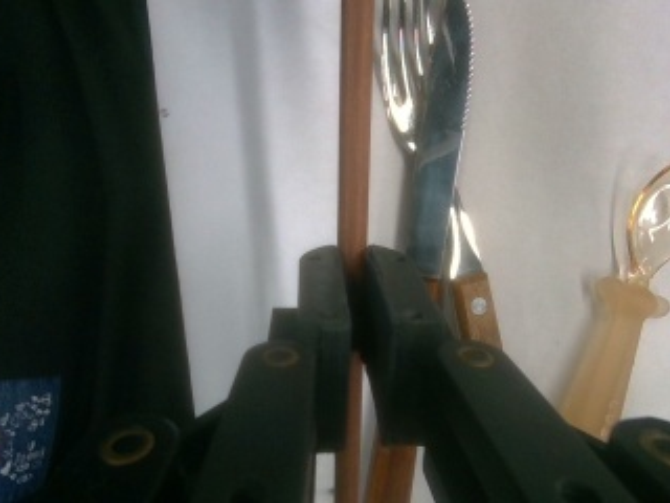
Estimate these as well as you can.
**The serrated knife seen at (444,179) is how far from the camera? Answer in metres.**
roughly 0.159 metres

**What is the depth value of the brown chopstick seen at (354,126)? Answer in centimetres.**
roughly 8.4 centimetres

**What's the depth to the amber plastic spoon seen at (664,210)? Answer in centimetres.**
roughly 18.6 centimetres

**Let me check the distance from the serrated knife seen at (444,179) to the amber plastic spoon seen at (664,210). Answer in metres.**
roughly 0.097 metres

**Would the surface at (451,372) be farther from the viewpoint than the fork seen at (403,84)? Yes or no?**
no

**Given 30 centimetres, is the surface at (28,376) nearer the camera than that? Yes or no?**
yes

